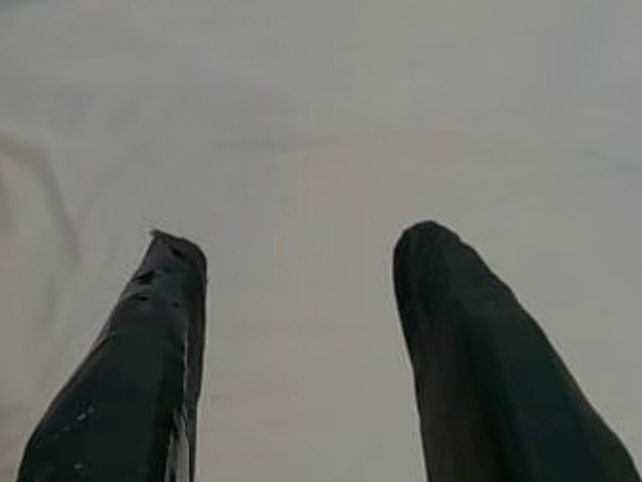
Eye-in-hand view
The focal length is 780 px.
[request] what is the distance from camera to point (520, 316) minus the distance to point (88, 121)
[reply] Approximately -66.1 cm.
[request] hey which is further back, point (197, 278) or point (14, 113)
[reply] It's point (14, 113).
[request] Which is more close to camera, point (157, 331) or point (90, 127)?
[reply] Pretty sure it's point (157, 331).
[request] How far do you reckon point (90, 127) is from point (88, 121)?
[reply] Roughly 0.9 cm in a straight line.
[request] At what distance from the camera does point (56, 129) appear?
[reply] Its depth is about 74.3 cm.
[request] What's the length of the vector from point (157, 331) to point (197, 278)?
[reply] ~2.2 cm
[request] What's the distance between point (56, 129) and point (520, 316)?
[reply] Best guess: 72.5 cm.
